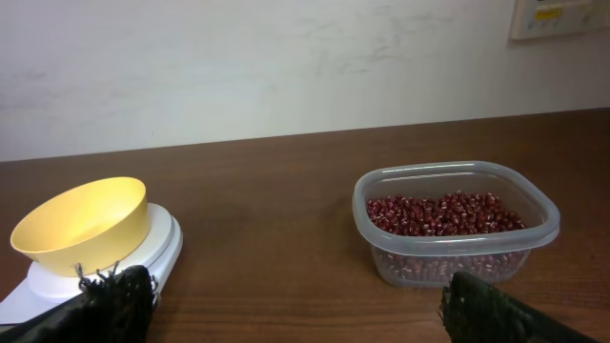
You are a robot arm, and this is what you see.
**Question:** Would rotating the camera to the right push the pale yellow bowl at (81,214) further from the centre of view?
**Answer:** yes

**Question:** Would the horizontal pixel coordinate of the centre be smaller than that of the pale yellow bowl at (81,214)?
**Answer:** no

